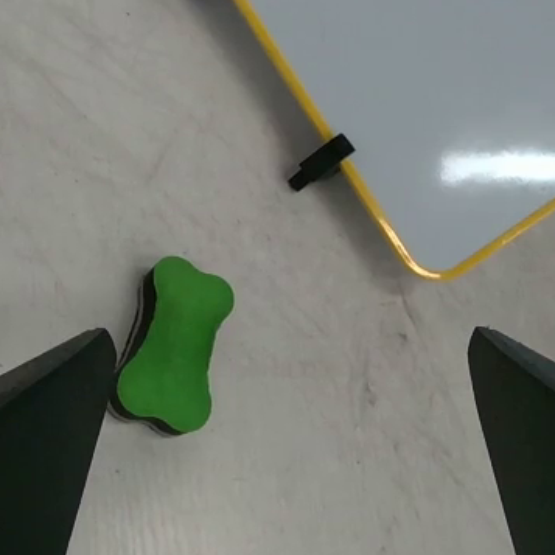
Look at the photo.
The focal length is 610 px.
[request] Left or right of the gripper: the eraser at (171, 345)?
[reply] left
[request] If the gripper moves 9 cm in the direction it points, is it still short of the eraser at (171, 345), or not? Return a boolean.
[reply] false
